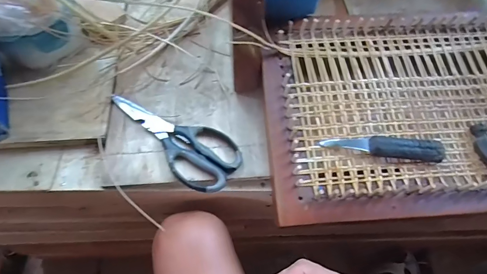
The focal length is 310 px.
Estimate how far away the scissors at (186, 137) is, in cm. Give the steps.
Opposite edges: (114, 104), (239, 148)
Physical size across the view ≈ 17.6 cm
Size in pixels = √((239 − 114)² + (148 − 104)²) = 133 px
Distance = focal length × physical size ÷ size in pixels = 310 × 17.6 ÷ 133 = 41.0 cm
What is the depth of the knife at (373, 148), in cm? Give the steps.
Opposite edges: (318, 142), (444, 154)
Physical size across the view ≈ 15.2 cm
Size in pixels = √((444 − 318)² + (154 − 142)²) = 127 px
Distance = focal length × physical size ÷ size in pixels = 310 × 15.2 ÷ 127 = 37.1 cm
